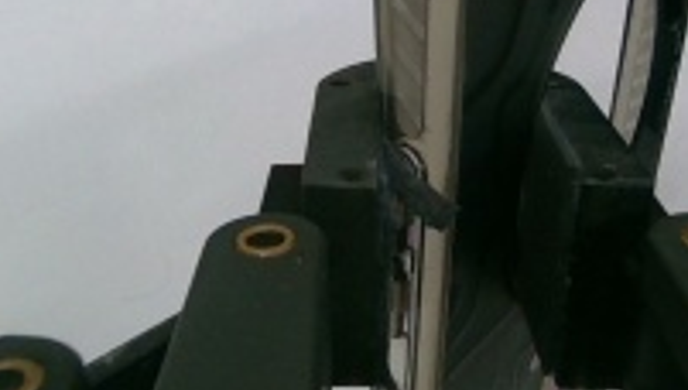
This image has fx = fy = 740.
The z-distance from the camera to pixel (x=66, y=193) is 30 centimeters.
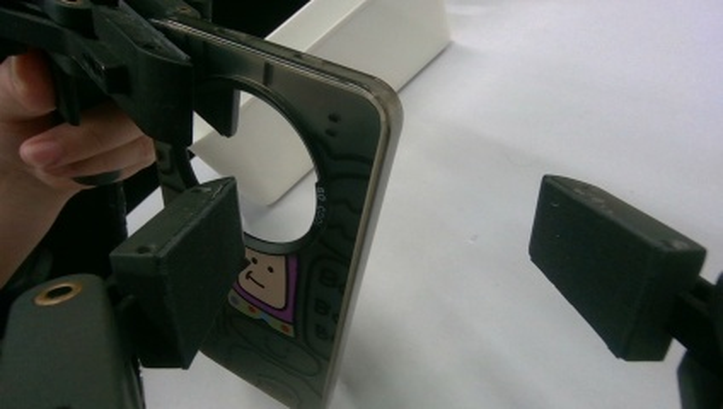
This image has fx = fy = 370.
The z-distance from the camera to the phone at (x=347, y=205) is 10 centimeters.
